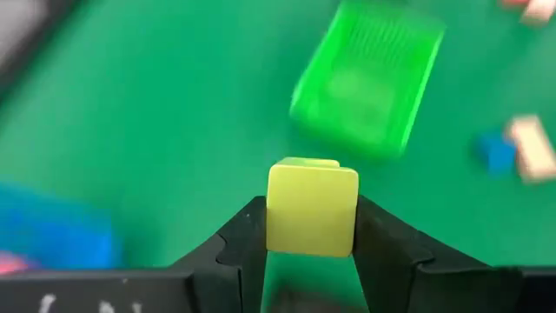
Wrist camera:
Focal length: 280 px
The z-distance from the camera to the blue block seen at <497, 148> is 29.4cm.
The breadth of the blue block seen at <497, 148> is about 3.5cm.
